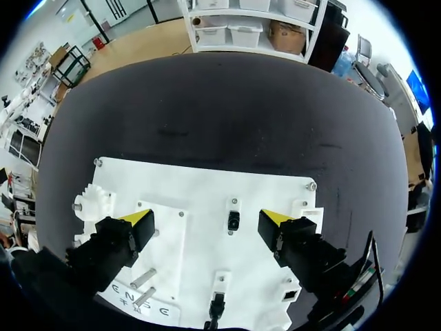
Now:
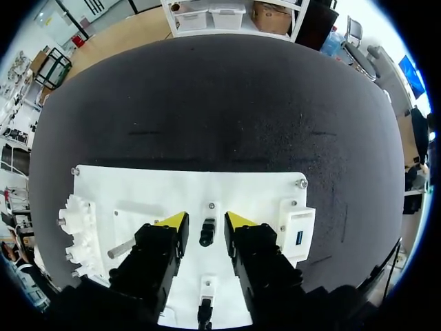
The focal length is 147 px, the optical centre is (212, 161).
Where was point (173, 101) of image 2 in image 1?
[202, 109]
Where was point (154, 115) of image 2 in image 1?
[183, 119]
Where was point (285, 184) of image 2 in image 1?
[297, 187]
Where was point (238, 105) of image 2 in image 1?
[259, 117]
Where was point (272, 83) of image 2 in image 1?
[287, 100]
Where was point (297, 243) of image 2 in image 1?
hidden
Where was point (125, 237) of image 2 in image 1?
hidden
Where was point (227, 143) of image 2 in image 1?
[248, 148]
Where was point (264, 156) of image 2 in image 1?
[279, 162]
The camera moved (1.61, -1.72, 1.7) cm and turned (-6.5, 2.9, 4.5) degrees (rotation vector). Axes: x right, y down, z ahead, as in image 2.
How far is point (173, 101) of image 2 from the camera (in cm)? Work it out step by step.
In image 1: (202, 109)
Lens distortion: too large to triangulate
Depth by eye ≈ 15.4 cm
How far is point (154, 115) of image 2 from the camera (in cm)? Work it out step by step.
In image 1: (183, 119)
Lens distortion: too large to triangulate
Depth by eye ≈ 15.2 cm
